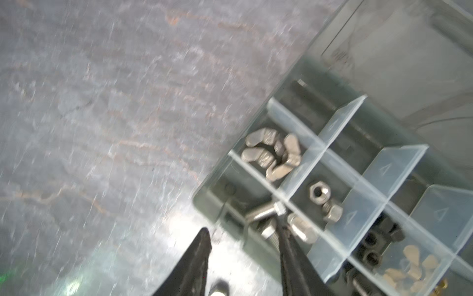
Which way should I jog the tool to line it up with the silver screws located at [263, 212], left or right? Right
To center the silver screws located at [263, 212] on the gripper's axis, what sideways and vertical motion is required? Right 2.7 cm / down 7.2 cm
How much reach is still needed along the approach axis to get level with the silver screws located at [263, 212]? 8.3 cm
